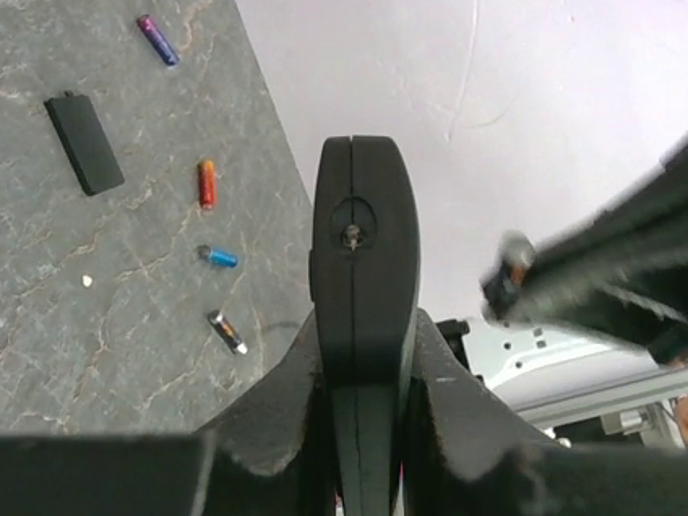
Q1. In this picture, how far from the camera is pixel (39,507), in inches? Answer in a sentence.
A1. From the lens, pixel (39,507) is about 1.3 in away.

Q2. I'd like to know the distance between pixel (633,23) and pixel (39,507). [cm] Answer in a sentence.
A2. Pixel (39,507) lies at a distance from pixel (633,23) of about 82.8 cm.

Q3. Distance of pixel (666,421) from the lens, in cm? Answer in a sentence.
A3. The depth of pixel (666,421) is 104.1 cm.

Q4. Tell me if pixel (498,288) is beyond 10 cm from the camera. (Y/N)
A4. Y

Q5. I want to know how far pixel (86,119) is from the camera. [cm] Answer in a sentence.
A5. The camera sees pixel (86,119) at a depth of 38.0 cm.

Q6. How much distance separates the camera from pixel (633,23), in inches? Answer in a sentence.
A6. Seen from the camera, pixel (633,23) lies at a depth of 28.4 in.

